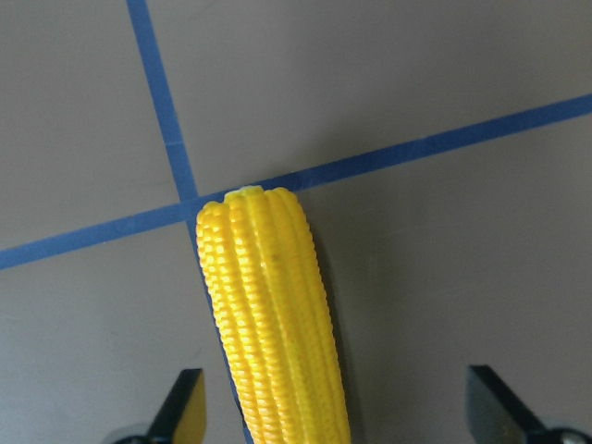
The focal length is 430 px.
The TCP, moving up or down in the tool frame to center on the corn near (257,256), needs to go 42 mm up.
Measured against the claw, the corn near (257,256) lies left.
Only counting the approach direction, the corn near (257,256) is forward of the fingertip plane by 22 mm.
